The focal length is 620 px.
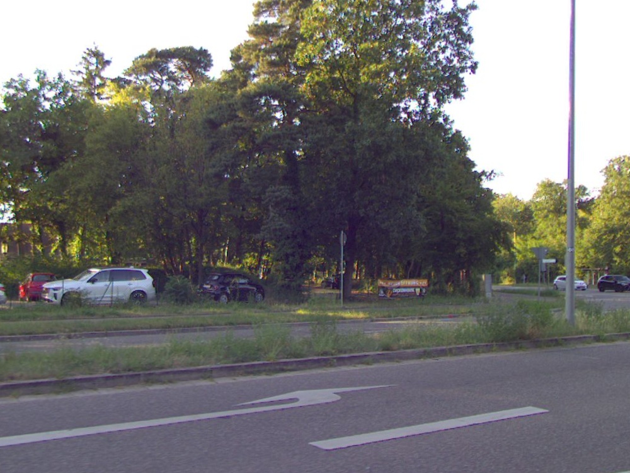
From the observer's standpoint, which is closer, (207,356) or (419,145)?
(207,356)

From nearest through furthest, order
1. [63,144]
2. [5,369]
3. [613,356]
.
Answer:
[5,369] → [613,356] → [63,144]

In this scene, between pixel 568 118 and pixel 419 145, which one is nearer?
pixel 568 118

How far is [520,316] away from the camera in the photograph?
40.4 feet

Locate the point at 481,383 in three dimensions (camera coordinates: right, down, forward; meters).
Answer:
(2.04, 1.76, 7.94)

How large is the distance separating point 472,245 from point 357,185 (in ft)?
39.9

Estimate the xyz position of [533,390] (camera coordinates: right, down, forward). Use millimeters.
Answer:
(2530, 1742, 7568)

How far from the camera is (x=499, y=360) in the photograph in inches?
389

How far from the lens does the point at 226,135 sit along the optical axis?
98.4 ft

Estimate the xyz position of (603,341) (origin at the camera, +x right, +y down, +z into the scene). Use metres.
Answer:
(5.48, 1.95, 12.60)

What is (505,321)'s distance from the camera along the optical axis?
38.5 feet

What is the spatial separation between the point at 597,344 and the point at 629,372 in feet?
10.2

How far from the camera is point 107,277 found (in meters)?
25.6

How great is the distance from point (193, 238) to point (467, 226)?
1655 centimetres

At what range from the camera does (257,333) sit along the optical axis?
31.8ft

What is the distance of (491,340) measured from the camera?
11619 millimetres

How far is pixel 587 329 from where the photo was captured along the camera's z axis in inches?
532

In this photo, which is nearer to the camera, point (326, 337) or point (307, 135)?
point (326, 337)

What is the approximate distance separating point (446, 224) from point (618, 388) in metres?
36.8

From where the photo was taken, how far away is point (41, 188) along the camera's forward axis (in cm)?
3438

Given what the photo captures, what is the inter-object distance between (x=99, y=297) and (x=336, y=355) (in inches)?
731

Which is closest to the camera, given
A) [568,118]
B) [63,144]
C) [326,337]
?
[326,337]

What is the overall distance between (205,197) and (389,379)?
28135 millimetres
